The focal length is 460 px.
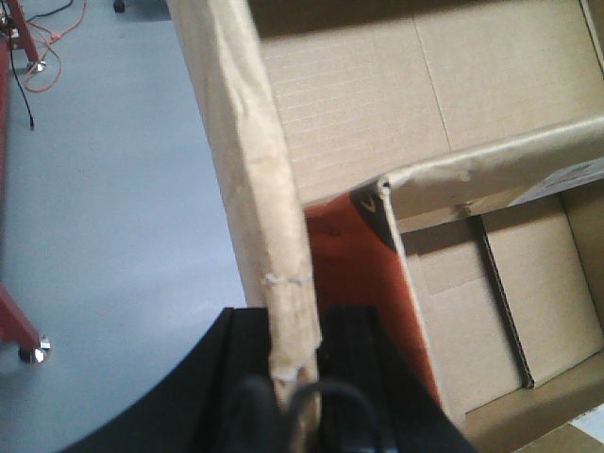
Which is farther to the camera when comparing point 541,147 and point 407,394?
point 541,147

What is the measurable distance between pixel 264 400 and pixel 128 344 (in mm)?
1115

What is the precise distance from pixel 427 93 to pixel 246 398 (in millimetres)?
280

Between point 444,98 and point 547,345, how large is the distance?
0.183 m

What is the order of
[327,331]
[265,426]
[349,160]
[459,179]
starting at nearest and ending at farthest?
[265,426] < [327,331] < [459,179] < [349,160]

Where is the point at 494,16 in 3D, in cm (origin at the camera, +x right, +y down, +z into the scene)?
(15.0, -14.0, 34.4)

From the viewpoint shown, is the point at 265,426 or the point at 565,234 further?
the point at 565,234

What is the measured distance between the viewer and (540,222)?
1.093ft

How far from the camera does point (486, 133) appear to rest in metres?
0.328

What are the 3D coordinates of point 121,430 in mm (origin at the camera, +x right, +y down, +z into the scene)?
(-25, 33, 68)

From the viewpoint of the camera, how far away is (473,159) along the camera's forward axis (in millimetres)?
188

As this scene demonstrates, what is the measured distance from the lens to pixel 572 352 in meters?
0.328

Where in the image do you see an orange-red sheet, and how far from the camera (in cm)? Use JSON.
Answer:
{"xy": [353, 273], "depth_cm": 20.0}

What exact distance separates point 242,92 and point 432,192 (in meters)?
0.118

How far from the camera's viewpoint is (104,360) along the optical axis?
1.094 metres

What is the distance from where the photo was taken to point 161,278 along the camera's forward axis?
1128mm

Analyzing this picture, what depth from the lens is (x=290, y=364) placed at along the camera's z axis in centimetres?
9.4

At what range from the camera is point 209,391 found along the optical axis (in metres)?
0.080
